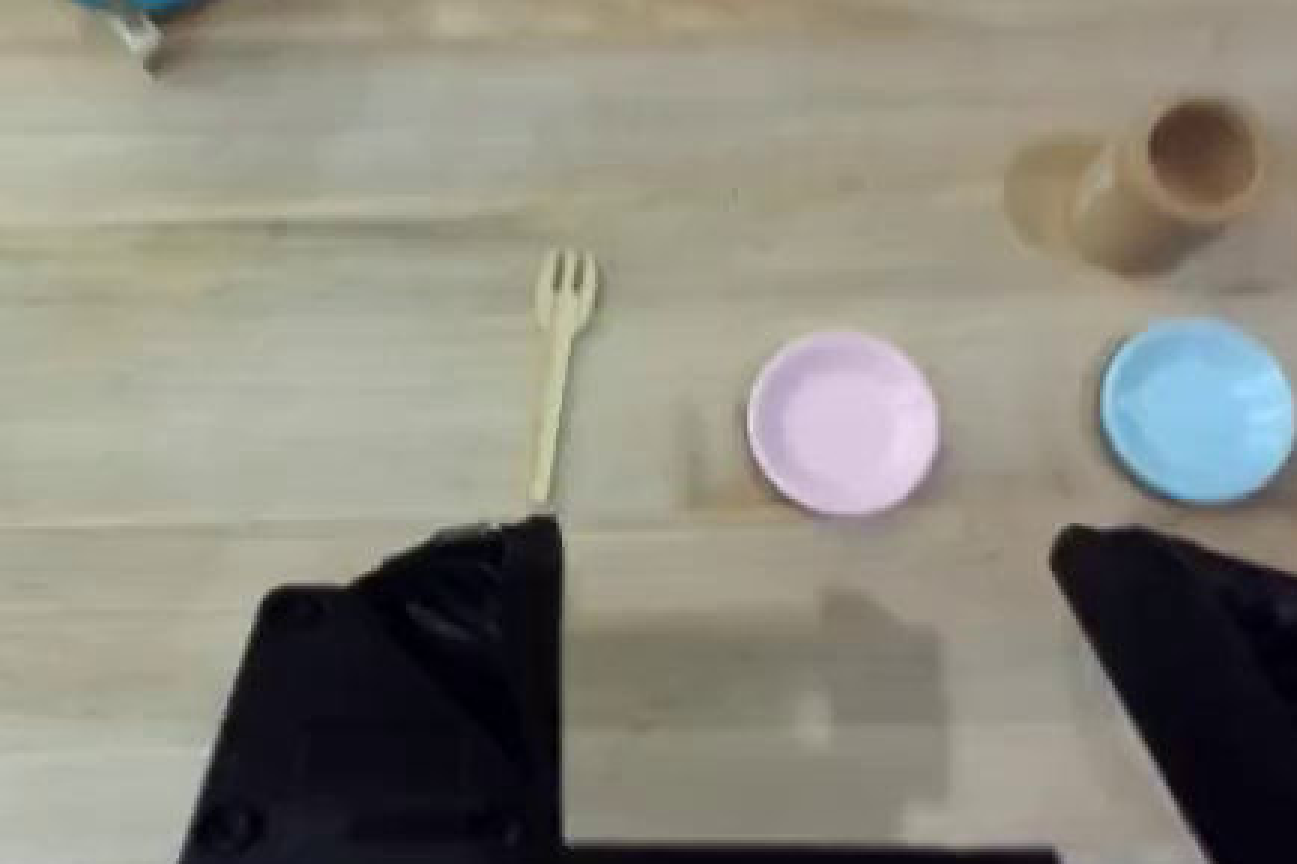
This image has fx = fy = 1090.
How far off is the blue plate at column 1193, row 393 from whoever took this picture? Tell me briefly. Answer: From the lens, the blue plate at column 1193, row 393 is about 46.0cm away.
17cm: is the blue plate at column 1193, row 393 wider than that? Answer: Nope.
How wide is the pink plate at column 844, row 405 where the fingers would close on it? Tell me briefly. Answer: The pink plate at column 844, row 405 is roughly 7.9cm across.
